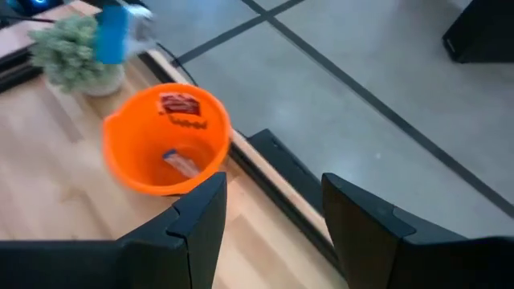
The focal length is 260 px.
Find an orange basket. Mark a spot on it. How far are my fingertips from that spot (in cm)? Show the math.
Where the fingertips would meet: at (280, 187), depth ≈ 10.9 cm
Orange basket: at (147, 131), depth ≈ 42.0 cm
Ahead = object depth − fingertip depth = 42.0 − 10.9 = 31.1 cm
Right of the fingertips ≈ -18.5 cm
Down from the fingertips ≈ -3.7 cm
Distance = √(ahead² + right² + down²) = √(31.1² + (-18.5)² + (-3.7)²) = 36.4 cm
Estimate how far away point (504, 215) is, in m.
1.297
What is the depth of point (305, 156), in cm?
141.0
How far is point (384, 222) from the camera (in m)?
0.067
